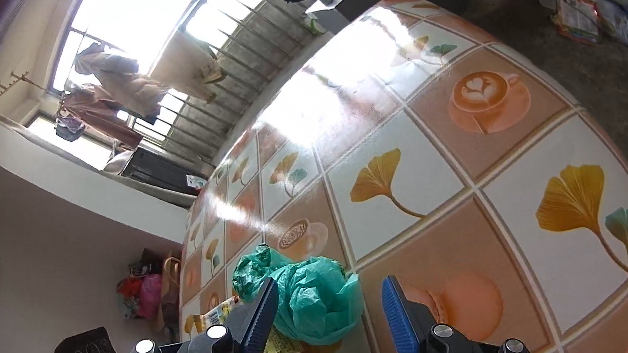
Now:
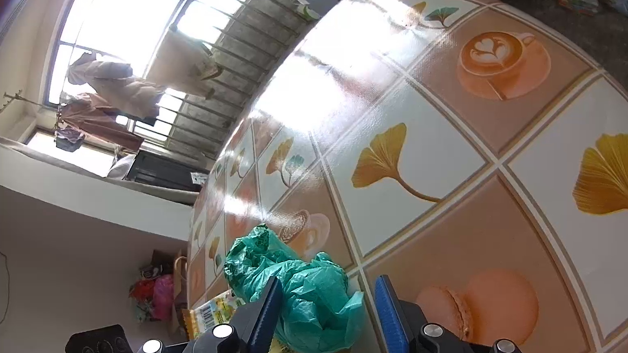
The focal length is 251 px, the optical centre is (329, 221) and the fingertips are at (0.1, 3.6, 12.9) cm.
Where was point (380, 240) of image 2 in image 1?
[371, 247]
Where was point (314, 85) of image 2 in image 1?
[320, 104]
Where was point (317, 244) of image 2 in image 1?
[316, 249]
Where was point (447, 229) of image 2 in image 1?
[428, 240]
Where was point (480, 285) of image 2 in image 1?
[454, 286]
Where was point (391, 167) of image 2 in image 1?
[385, 186]
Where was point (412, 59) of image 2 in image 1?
[411, 91]
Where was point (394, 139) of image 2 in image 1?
[389, 161]
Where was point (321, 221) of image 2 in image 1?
[320, 229]
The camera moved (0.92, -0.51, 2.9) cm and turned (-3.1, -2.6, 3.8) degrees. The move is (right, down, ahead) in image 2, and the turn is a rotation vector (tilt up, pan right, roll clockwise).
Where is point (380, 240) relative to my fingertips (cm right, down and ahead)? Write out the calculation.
Match in image 1: (371, 247)
Lens distortion: too large to triangulate
Depth by eye ≈ 16.8 cm
Right of the camera = (x - centre x) × depth / focal length = (380 - 329) × 16.8 / 251 = 3.4 cm
Down from the camera = (y - centre y) × depth / focal length = (240 - 221) × 16.8 / 251 = 1.3 cm
From the fingertips = (right, down, depth) - fingertips = (3.4, 1.3, 16.8) - (0.1, 3.6, 12.9) = (3.3, -2.3, 3.9) cm
Would the fingertips close on that exact spot? no
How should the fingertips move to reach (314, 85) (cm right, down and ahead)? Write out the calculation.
Match in image 1: (320, 104)
Lens distortion: too large to triangulate
Depth by eye ≈ 28.6 cm
Right of the camera ≈ -2.0 cm
Down from the camera ≈ -17.3 cm
From the fingertips = (right, down, depth) - fingertips = (-2.0, -17.3, 28.6) - (0.1, 3.6, 12.9) = (-2.1, -20.9, 15.7) cm
Would the fingertips close on that exact spot? no
